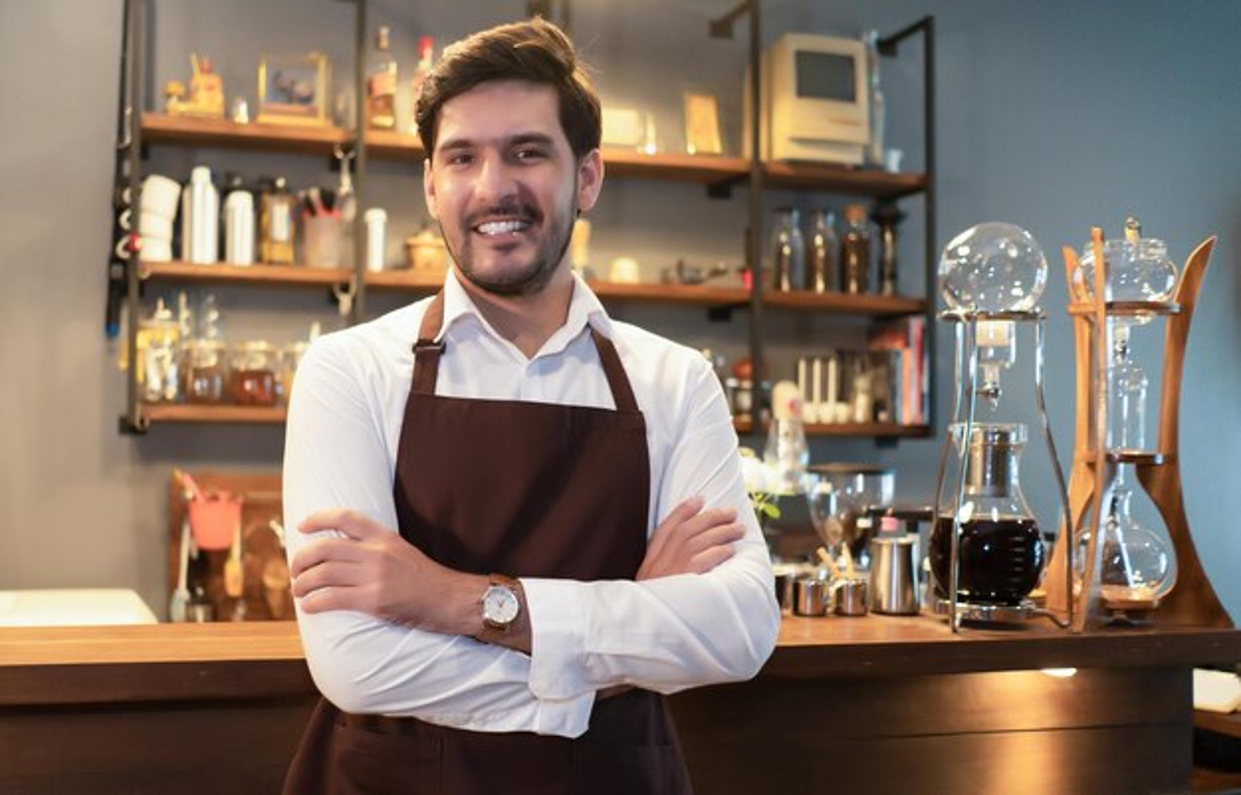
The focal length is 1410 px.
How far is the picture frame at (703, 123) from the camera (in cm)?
513.3
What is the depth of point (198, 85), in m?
4.520
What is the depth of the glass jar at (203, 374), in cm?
446.9
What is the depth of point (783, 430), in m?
3.701
